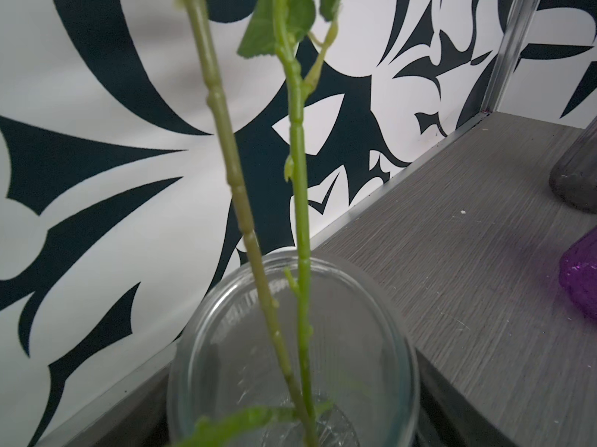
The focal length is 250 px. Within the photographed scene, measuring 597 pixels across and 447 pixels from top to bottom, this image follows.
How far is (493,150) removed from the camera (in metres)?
0.493

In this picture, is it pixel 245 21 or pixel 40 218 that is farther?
pixel 245 21

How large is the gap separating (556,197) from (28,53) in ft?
2.018

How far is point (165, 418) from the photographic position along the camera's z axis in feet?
0.241

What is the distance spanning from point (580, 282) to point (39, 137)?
1.588 feet

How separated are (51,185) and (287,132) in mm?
216

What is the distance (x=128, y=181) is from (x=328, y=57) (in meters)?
0.246

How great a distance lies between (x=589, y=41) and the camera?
0.489m

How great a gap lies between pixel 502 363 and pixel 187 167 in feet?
1.148

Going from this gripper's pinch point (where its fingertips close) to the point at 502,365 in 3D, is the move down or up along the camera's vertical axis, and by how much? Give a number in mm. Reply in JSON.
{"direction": "down", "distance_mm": 79}

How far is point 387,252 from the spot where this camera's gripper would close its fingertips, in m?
0.282

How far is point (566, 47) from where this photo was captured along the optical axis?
0.515 metres

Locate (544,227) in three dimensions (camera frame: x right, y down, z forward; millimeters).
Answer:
(342, 5, 346)

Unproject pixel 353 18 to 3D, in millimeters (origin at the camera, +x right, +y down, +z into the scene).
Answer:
(64, -227, 286)

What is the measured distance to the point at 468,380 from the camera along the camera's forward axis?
0.236m

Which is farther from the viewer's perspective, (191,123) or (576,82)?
(576,82)

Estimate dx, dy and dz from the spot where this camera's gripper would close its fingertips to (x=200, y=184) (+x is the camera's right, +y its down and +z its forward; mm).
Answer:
(-100, -85, 161)

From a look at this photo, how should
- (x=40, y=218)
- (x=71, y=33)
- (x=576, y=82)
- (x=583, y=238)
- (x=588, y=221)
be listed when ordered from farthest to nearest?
(x=576, y=82) → (x=588, y=221) → (x=583, y=238) → (x=40, y=218) → (x=71, y=33)

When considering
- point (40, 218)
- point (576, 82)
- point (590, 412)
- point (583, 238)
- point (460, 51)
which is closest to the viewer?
point (40, 218)

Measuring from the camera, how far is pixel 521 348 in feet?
0.817

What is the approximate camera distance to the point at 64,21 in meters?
0.153

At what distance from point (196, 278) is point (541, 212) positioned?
1.613 ft

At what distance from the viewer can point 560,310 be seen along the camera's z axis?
0.269 meters

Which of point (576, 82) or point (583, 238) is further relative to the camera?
point (576, 82)

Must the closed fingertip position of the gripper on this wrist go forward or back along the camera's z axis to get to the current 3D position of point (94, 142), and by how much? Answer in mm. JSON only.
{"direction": "forward", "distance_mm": 93}

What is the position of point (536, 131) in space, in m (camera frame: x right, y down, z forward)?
(0.509, -0.184, 0.524)

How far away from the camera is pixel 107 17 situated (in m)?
0.164
